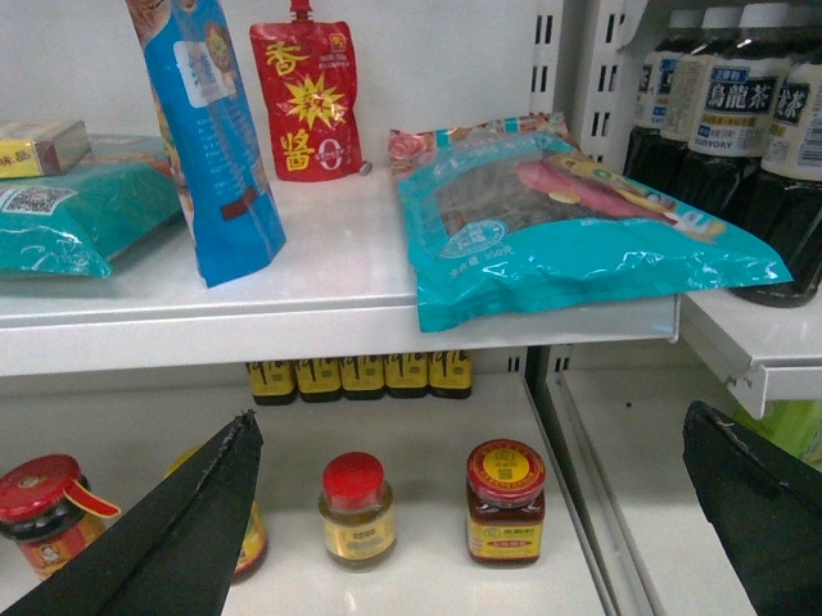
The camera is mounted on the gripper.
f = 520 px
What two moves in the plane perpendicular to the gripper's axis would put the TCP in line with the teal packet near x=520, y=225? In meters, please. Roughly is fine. Right: 0.05 meters, down: 0.04 meters
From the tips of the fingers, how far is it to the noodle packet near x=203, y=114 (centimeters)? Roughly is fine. 27 centimeters
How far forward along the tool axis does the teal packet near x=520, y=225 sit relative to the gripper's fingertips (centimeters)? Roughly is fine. 22 centimeters
